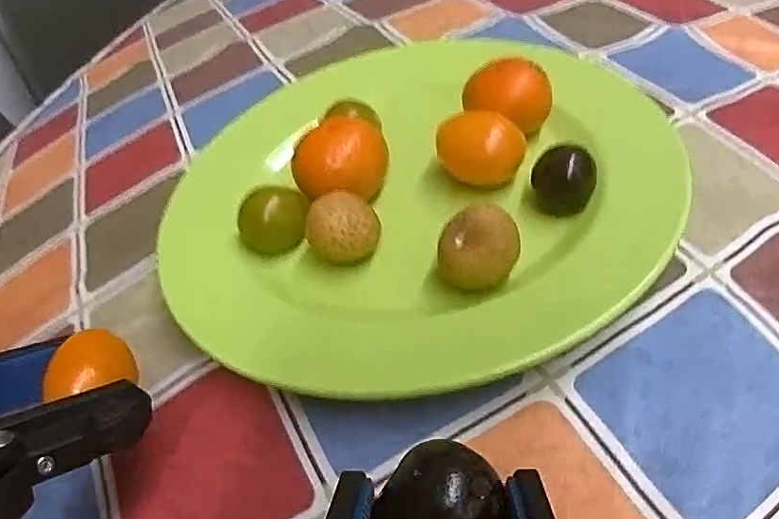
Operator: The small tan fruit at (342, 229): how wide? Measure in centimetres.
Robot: 2.7 cm
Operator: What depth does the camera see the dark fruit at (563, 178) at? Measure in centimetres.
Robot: 20.5 cm
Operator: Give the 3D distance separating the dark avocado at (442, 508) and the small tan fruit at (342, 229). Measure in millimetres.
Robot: 121 mm
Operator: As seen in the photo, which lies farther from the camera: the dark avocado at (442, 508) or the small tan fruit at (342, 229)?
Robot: the small tan fruit
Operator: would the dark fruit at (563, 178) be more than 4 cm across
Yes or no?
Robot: no
